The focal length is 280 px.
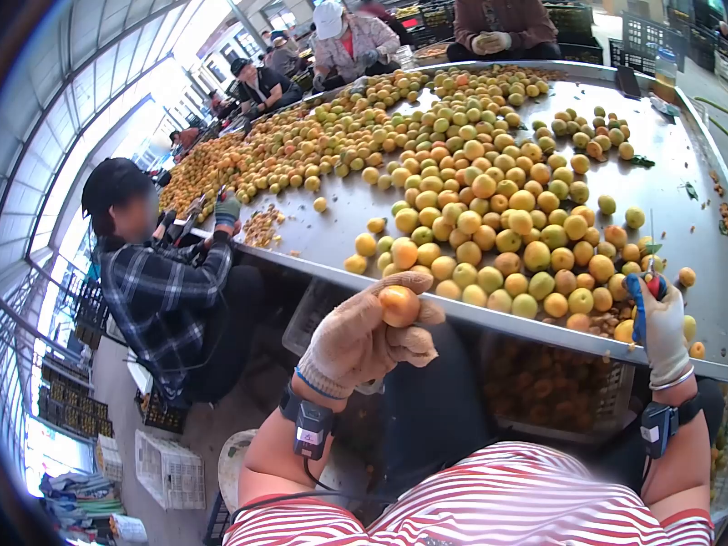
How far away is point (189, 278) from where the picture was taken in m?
0.60

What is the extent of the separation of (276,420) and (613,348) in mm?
456

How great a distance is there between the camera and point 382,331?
0.28m

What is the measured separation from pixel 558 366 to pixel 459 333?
1.083ft

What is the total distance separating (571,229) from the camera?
369 millimetres

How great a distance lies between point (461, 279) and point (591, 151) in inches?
17.94

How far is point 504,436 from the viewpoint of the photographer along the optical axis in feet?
1.14

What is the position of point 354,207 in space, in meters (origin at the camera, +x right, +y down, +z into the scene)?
(-0.027, -0.173, 0.731)

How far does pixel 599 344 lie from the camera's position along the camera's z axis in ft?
0.89

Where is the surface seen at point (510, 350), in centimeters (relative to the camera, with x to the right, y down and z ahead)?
(35.4, 19.1, 59.4)

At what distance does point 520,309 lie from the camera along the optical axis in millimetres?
371

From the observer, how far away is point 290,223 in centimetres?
85.0

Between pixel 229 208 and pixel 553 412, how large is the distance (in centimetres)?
98.9

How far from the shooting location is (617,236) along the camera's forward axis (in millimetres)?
323

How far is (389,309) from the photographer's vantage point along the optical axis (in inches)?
9.30

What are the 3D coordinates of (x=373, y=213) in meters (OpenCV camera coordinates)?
(0.022, -0.150, 0.693)

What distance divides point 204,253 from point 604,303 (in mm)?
1052
